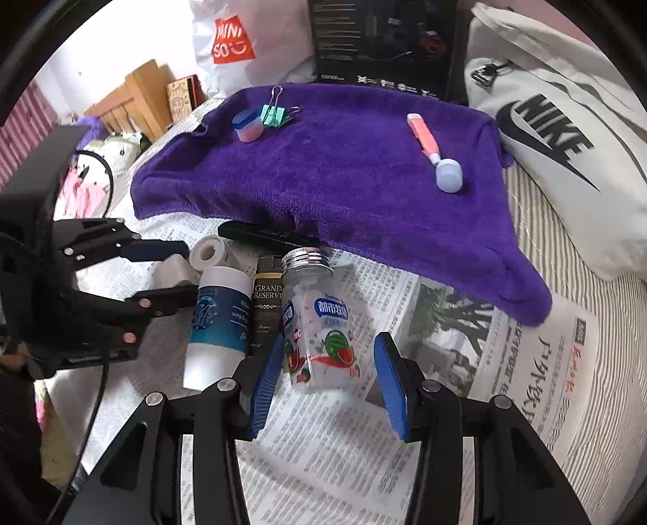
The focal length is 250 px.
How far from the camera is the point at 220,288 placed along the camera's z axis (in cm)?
13.5

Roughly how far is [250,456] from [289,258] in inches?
4.81

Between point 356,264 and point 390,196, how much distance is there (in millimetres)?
68

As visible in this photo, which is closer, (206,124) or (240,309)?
(240,309)

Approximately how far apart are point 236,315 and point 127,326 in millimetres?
72

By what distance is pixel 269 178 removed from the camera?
0.21 metres

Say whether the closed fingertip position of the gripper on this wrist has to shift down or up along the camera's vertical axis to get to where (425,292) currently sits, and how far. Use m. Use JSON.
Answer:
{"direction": "up", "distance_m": 0.024}

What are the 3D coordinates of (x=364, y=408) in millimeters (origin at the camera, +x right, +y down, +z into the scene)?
(20, 78, 129)

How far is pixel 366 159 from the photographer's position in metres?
0.21

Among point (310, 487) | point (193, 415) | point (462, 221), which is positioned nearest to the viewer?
point (193, 415)

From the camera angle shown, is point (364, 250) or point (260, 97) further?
point (260, 97)

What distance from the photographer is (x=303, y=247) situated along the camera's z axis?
0.482ft

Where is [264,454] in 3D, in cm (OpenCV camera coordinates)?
(-3.8, 10.5, 11.3)

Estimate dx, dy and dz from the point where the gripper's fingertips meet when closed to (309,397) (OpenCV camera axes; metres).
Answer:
(-0.013, 0.036, 0.005)

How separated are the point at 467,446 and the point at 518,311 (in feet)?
0.31

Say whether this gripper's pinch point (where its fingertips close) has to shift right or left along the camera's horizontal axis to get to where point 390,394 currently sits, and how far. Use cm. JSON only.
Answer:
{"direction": "right", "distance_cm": 2.1}

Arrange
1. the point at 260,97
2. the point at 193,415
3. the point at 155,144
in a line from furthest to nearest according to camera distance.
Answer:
the point at 155,144, the point at 260,97, the point at 193,415

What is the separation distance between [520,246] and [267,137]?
0.28 meters

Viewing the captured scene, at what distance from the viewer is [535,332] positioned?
130 mm

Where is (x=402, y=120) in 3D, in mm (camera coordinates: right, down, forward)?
(85, -180, 241)

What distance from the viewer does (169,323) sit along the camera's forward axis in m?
0.16

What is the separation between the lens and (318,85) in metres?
0.25

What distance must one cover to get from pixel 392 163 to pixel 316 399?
20.3 cm

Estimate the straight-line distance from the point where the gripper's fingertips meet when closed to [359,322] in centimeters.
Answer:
3.1

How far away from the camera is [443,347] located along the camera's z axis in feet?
0.46

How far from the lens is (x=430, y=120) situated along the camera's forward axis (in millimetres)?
229

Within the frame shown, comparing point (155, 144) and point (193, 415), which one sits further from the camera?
point (155, 144)
